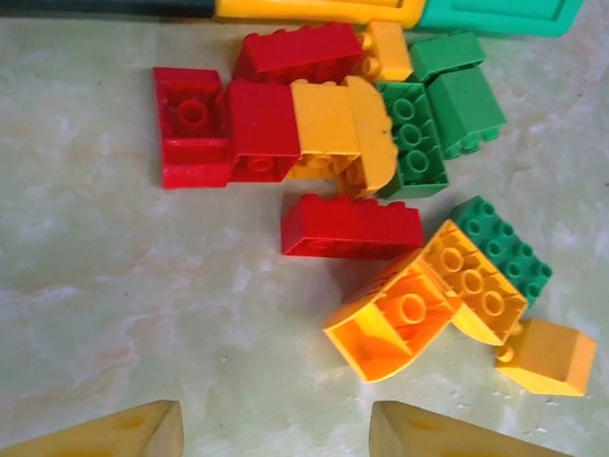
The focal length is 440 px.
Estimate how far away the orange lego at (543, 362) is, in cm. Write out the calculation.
Actual span ≈ 4.0 cm
Opposite edges: (535, 393), (554, 323)
Apparent span = sqrt((554 - 535)^2 + (393 - 323)^2) = 73 px
Depth = focal length * actual span / apparent span = 440 * 4.0 / 73 = 24.1 cm
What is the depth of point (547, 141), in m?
0.308
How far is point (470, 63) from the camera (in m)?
0.262
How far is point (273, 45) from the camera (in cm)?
22.0
